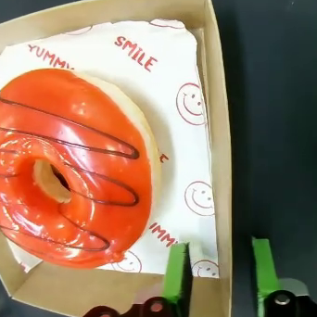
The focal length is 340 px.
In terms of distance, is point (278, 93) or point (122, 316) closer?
point (122, 316)

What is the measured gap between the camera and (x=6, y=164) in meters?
0.14

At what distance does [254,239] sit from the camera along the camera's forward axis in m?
0.14

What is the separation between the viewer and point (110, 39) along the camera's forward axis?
0.438ft

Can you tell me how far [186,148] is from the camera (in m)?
0.15

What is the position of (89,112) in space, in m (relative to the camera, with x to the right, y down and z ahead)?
(-0.026, -0.017, 0.123)

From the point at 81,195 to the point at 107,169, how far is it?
1.7 centimetres

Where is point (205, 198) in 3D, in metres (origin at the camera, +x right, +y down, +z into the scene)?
(0.022, 0.019, 0.154)

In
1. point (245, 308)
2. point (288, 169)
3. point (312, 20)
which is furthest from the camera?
point (245, 308)

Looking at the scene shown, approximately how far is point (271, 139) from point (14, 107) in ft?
0.36

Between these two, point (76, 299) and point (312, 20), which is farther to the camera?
point (76, 299)

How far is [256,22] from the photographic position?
0.13 metres

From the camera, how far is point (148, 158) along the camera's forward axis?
0.436 ft

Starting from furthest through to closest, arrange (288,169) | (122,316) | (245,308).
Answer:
(245,308) > (288,169) > (122,316)

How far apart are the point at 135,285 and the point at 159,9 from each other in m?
0.14

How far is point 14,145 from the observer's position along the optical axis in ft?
0.44

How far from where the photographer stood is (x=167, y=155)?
0.498 ft

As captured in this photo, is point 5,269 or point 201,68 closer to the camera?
point 201,68

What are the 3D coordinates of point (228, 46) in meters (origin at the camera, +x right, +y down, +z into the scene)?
(0.029, -0.047, 0.135)

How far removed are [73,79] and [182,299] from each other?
0.300 feet

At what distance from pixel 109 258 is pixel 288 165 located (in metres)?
0.09

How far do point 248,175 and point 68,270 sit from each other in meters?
0.12

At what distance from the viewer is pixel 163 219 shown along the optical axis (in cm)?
16.4
